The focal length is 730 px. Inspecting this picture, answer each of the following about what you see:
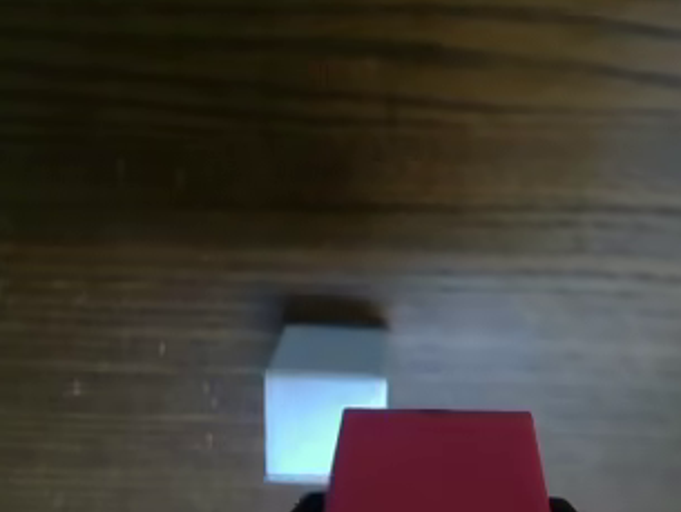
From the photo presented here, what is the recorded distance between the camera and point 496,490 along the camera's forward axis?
3.24 inches

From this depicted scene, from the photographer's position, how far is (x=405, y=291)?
0.172 m

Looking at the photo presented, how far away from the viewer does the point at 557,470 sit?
182mm

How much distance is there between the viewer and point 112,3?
0.523 feet

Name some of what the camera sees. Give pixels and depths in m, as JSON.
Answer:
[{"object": "small white plastic cube", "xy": [313, 401], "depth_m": 0.149}]

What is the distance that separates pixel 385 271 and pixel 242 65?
5.6 centimetres

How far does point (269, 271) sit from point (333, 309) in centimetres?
1.8

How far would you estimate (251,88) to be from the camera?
0.162 meters

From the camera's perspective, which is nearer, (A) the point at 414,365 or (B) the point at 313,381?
(B) the point at 313,381

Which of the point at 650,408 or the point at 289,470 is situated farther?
the point at 650,408

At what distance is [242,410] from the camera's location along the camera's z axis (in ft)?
0.607

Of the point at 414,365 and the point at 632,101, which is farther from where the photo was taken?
the point at 414,365

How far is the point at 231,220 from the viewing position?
0.171 metres

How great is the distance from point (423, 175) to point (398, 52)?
0.089 ft

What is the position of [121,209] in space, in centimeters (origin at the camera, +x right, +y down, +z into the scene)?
(-4.9, -1.1, 17.2)

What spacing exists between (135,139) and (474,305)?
0.086 m

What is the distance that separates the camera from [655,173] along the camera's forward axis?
15.8 centimetres

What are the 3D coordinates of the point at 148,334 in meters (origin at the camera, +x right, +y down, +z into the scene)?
(-0.046, 0.019, 0.181)
